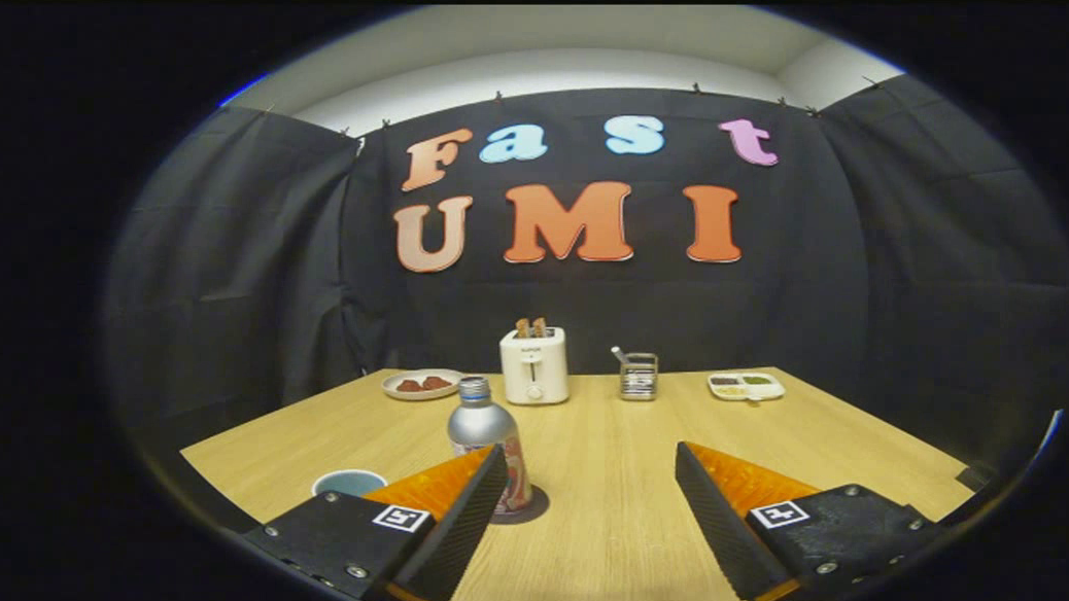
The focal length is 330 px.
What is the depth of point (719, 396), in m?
0.664
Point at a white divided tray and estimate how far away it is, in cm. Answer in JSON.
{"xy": [746, 385], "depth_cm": 69.1}
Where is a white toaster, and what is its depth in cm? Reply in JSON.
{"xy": [533, 364], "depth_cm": 68.9}
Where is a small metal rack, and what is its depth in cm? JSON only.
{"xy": [639, 375], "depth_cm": 71.5}
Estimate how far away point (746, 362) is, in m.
0.863
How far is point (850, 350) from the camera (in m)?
0.800
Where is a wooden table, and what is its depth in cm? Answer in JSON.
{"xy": [614, 525], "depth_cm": 29.6}
